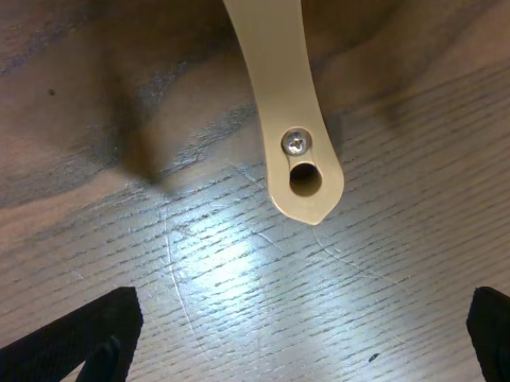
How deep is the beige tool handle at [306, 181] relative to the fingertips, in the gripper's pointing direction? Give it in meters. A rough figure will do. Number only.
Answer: 0.03
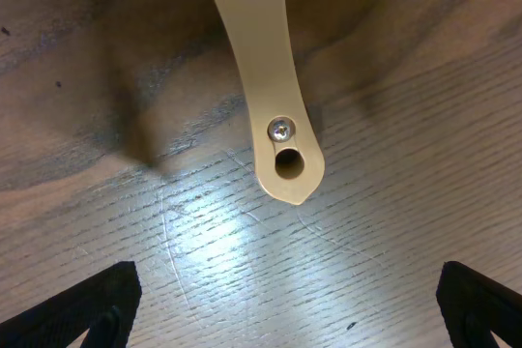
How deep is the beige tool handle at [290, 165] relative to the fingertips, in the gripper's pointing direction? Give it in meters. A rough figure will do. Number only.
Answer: 0.03
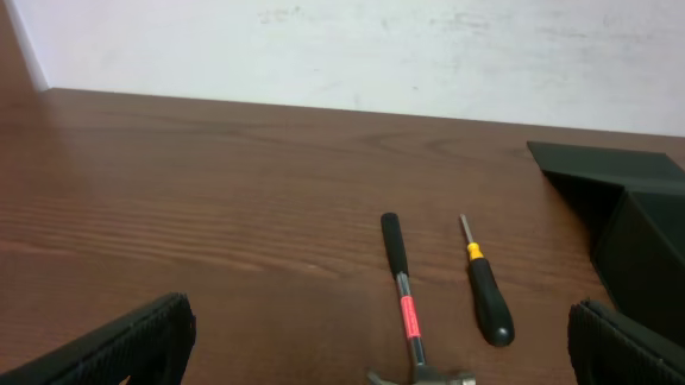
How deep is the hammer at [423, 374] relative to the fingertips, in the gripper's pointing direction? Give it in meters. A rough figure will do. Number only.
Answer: 0.09
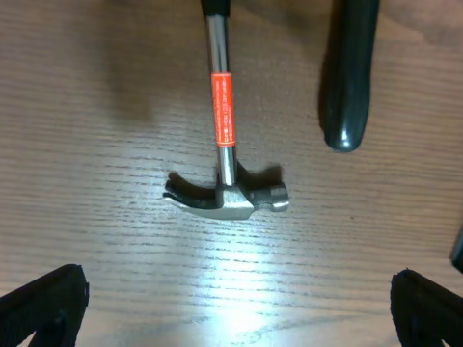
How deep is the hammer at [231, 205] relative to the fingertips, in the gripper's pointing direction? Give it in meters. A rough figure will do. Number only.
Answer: 0.07
